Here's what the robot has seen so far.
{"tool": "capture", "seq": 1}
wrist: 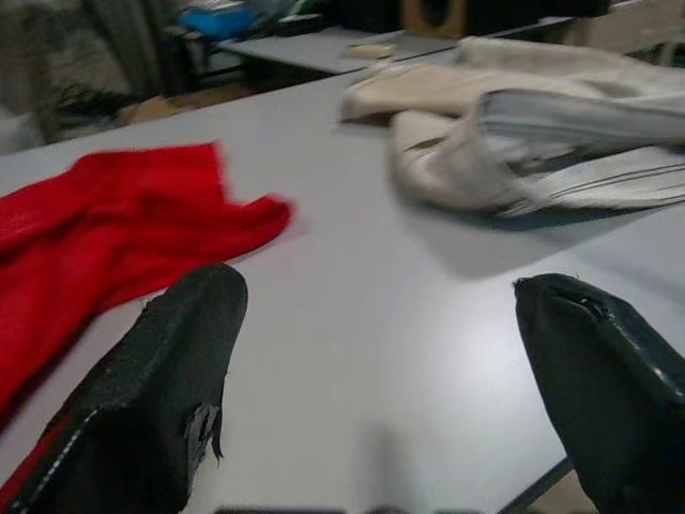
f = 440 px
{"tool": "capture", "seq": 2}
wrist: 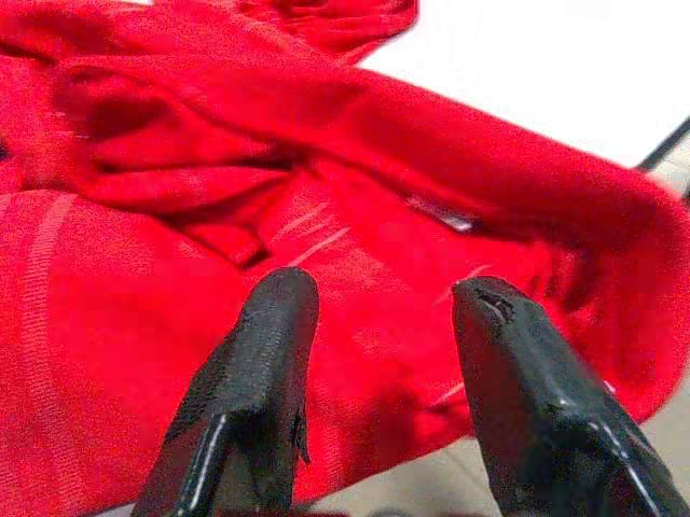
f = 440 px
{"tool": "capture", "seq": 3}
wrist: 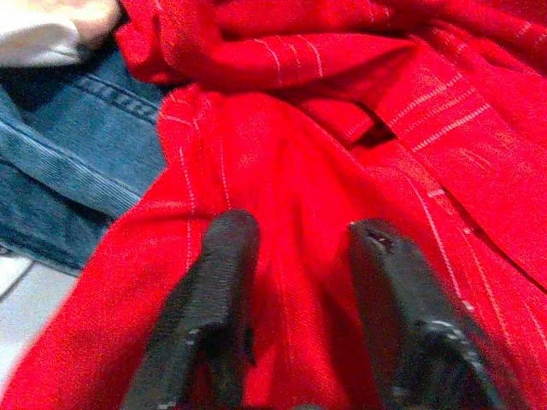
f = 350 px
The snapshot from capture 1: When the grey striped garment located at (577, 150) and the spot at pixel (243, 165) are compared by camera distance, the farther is the spot at pixel (243, 165).
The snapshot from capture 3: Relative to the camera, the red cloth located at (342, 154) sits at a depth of 0.123 meters.
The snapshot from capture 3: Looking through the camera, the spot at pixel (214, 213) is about 0.112 meters away.
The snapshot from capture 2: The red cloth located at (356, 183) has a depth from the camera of 0.194 meters.
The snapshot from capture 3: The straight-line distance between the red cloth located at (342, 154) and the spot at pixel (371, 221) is 0.034 meters.
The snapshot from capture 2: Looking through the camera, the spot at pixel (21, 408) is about 0.112 meters away.
